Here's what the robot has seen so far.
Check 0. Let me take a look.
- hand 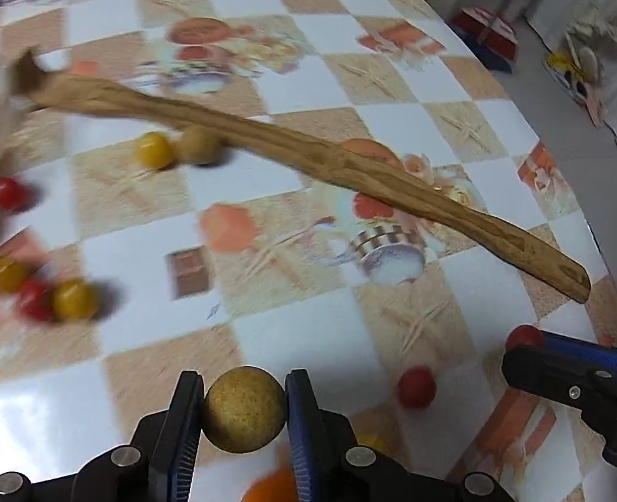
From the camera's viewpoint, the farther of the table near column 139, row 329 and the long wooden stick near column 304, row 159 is the long wooden stick.
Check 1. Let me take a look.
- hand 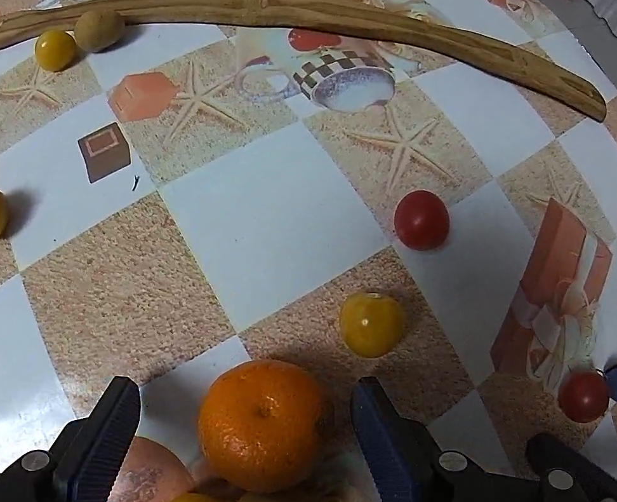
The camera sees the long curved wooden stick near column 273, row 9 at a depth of 17 centimetres.
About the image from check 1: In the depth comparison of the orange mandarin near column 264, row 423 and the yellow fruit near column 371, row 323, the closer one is the orange mandarin.
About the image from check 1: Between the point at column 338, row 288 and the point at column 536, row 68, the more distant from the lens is the point at column 536, row 68.
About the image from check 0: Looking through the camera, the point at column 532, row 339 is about 15 centimetres away.
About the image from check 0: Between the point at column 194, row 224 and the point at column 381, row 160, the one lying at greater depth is the point at column 381, row 160.
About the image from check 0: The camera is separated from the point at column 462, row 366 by 21 centimetres.
